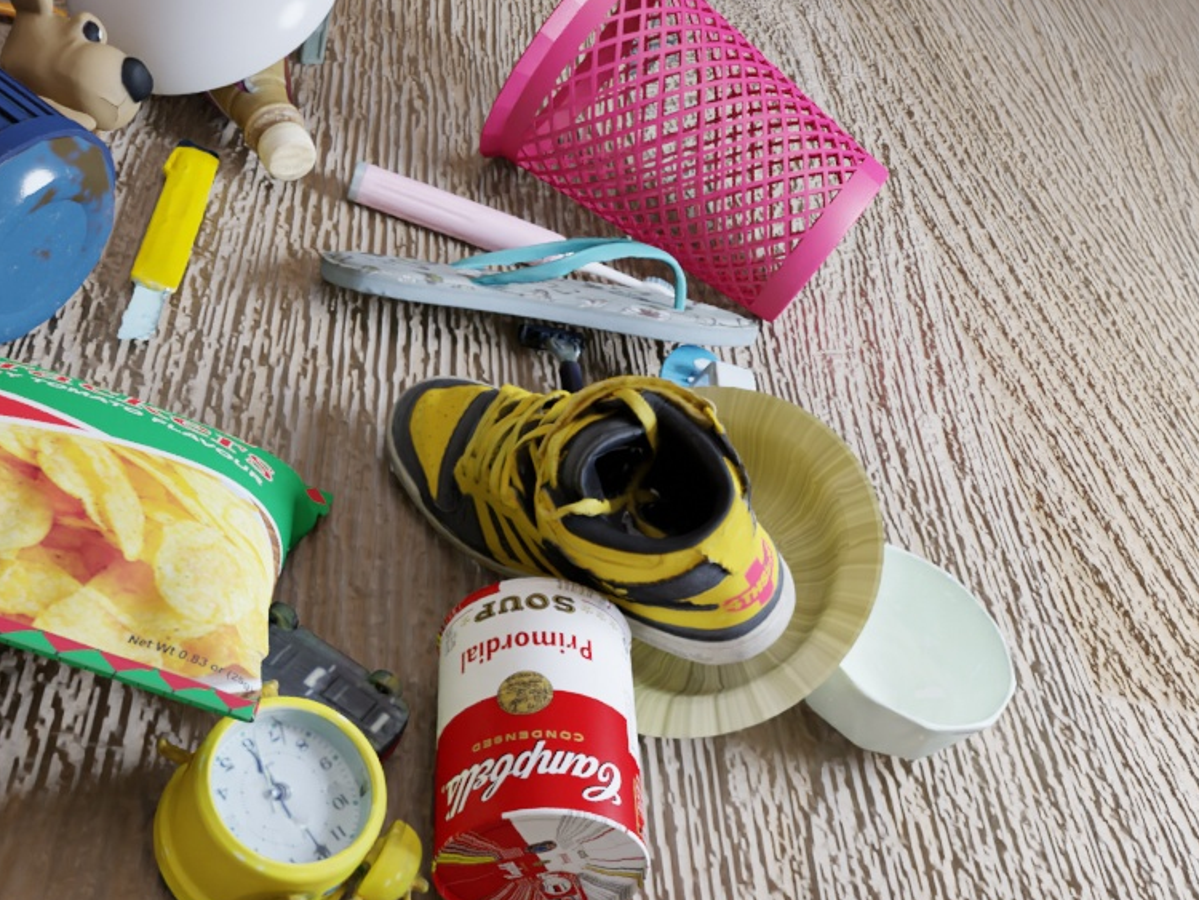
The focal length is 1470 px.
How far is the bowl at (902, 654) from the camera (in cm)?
75.0
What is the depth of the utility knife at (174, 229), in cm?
82.5
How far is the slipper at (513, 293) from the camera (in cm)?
88.1
